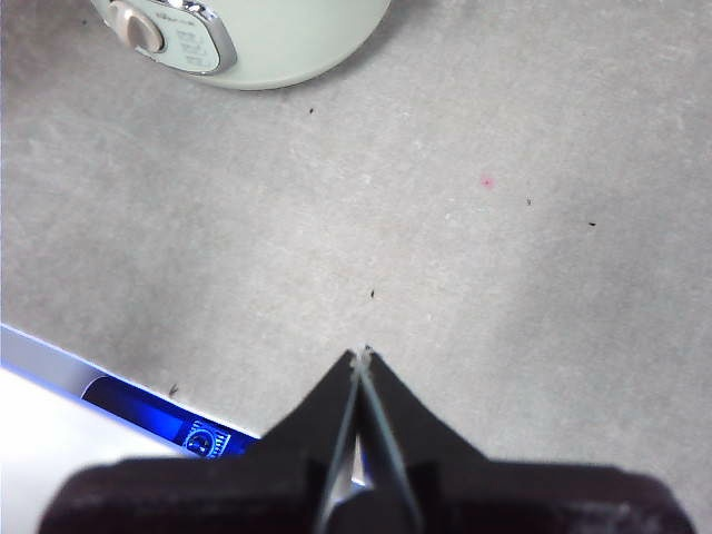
- The pot located at (268, 40) is how far from the camera (mm)?
- about 351mm
- The spot at pixel (184, 256) is how far from the camera (mm)?
- about 396mm
- The spot at pixel (49, 111) is how far from the camera (mm)?
- about 421mm
- The spot at pixel (573, 381) is how far from the camera (mm)?
- about 378mm
- The spot at pixel (8, 136) is how far from the camera (mm)?
- about 415mm
- The spot at pixel (211, 401) is how far from the camera (mm)?
- about 371mm
- How far into the scene is the spot at pixel (234, 185), counting from the camera (mm)?
- about 411mm
- camera to the spot at pixel (209, 309) distance pls
[mm]
- about 387mm
